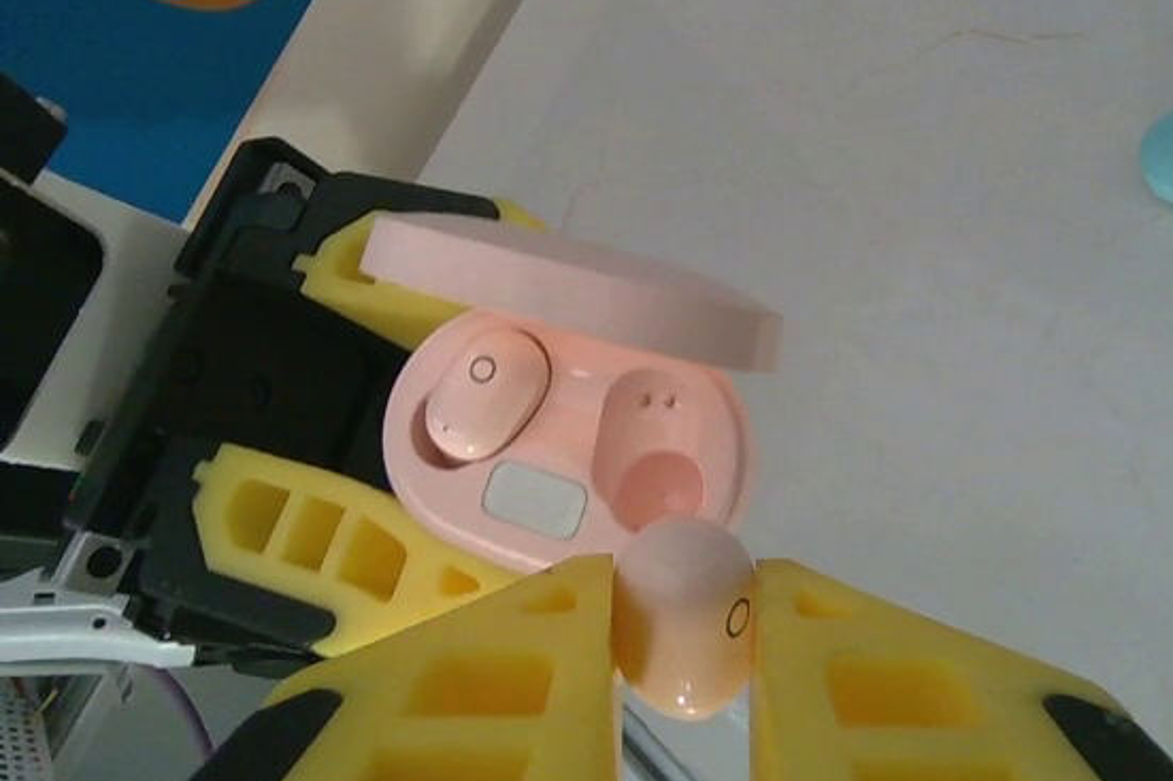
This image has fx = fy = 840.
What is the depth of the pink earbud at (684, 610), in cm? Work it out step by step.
True size ≈ 2.0 cm
Edges: (684, 518), (684, 718)
Size in the image = 718 − 518 = 200 px
Depth = focal length × true size ÷ size in the image = 840 × 2.0 ÷ 200 = 8.4 cm
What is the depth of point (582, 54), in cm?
65.5
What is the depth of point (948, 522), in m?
0.382
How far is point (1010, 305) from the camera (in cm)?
39.9
